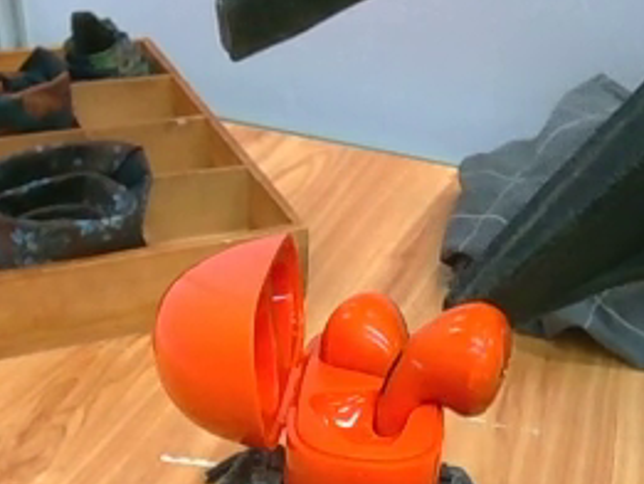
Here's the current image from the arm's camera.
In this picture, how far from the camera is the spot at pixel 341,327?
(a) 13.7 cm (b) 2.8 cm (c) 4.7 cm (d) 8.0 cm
(a) 13.7 cm

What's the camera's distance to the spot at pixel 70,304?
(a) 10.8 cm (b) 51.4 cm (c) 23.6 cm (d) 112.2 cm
(b) 51.4 cm

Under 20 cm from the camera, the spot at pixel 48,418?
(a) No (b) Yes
(a) No

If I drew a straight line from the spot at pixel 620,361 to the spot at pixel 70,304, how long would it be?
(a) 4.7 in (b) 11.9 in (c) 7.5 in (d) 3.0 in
(b) 11.9 in

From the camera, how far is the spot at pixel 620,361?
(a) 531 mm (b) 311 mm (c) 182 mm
(a) 531 mm

